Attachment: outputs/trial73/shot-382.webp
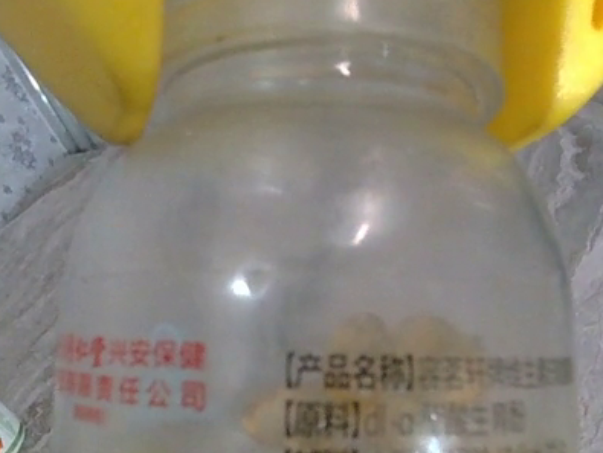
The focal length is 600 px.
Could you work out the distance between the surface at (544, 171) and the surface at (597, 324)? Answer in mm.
~155 mm

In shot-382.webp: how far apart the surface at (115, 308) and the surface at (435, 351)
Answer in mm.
~26 mm

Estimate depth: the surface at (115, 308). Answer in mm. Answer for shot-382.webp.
~49 mm

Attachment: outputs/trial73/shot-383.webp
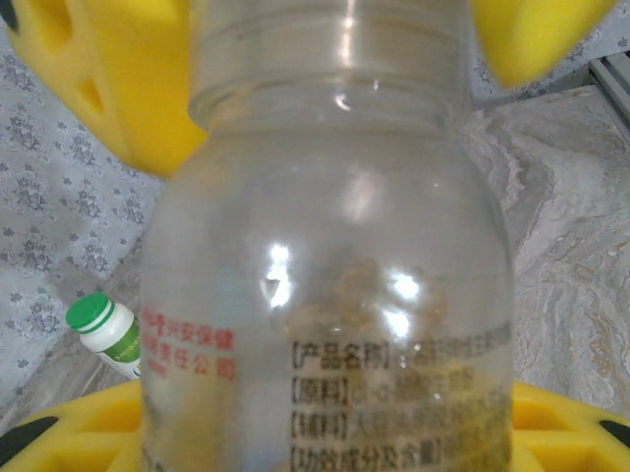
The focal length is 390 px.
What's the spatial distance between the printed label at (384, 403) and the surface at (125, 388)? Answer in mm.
~56 mm

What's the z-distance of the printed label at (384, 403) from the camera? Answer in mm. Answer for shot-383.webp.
~41 mm

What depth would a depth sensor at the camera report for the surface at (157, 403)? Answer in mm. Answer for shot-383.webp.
~49 mm

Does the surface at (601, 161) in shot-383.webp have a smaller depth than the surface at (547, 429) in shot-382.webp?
nope

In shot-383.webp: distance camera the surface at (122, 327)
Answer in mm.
~370 mm

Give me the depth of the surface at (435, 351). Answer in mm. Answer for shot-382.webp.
~44 mm

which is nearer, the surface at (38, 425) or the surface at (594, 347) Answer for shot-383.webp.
the surface at (38, 425)

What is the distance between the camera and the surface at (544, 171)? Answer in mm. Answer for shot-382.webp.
~447 mm

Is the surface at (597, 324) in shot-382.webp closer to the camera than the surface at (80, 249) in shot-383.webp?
yep

